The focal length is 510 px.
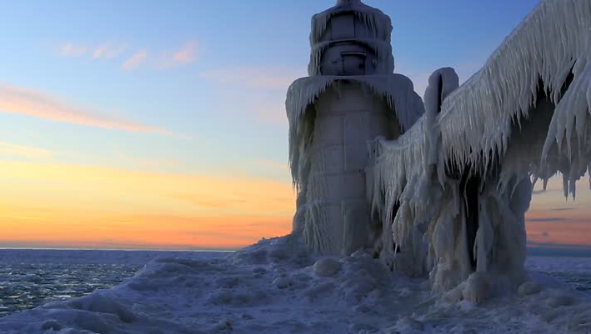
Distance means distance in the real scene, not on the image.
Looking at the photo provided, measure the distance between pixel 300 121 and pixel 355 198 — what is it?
254 cm

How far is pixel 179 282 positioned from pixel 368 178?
5232 millimetres

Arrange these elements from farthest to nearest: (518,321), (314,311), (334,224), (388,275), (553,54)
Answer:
(334,224) → (388,275) → (314,311) → (518,321) → (553,54)

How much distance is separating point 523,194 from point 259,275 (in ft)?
18.4

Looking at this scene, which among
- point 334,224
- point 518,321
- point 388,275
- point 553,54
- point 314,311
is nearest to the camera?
point 553,54

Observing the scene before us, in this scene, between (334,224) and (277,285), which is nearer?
(277,285)

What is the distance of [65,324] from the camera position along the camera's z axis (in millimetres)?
5324

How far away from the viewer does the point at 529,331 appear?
5395 millimetres

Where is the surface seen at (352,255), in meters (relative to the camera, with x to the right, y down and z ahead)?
(1.32, 2.05, 11.74)

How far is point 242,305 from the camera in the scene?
9.11m

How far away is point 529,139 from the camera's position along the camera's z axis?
5838 millimetres

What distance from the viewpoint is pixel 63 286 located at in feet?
63.8

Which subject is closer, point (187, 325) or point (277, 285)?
point (187, 325)

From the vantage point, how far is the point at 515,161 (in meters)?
6.01

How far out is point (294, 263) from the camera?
41.0 feet

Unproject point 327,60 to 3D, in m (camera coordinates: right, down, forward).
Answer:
(0.91, -3.03, 14.38)

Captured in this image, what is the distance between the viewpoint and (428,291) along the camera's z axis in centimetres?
899

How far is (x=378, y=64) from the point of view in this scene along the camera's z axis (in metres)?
14.4

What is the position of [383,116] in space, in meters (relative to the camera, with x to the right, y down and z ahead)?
(2.36, -1.36, 13.54)

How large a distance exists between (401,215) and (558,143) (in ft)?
15.5

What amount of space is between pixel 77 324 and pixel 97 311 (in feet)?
2.58

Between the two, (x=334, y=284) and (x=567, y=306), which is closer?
(x=567, y=306)

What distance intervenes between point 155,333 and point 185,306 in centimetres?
263
